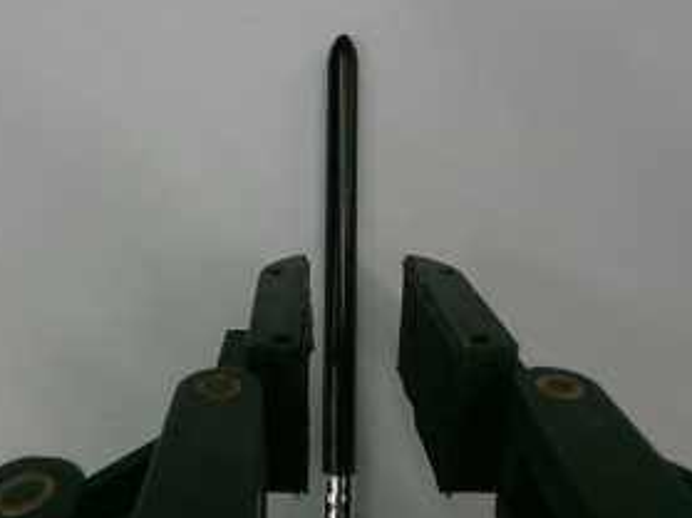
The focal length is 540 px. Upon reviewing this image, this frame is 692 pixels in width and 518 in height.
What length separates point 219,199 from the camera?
0.426 ft

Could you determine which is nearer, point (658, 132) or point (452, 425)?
point (452, 425)

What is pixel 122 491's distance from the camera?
0.06 metres

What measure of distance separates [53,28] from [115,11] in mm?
16

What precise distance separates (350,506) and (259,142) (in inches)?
3.53

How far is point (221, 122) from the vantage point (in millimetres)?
132

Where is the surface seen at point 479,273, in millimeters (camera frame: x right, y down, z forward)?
(32, 4, 132)

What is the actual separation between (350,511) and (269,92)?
0.336 ft

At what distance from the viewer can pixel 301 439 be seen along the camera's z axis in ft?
0.25

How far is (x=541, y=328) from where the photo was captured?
132 mm

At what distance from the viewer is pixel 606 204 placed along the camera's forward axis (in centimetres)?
13.6

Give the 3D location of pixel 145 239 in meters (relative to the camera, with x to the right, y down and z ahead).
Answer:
(-0.049, -0.005, 0.128)

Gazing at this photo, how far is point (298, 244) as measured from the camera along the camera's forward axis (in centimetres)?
13.0

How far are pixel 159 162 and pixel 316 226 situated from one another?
0.137 ft

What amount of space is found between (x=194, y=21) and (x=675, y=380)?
147 mm

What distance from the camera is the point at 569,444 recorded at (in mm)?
61

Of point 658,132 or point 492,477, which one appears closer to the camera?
point 492,477

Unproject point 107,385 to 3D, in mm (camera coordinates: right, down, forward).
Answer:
(-57, 30, 124)

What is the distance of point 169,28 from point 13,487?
4.51 inches

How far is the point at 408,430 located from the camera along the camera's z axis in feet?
0.42

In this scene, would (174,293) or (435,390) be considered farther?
(174,293)
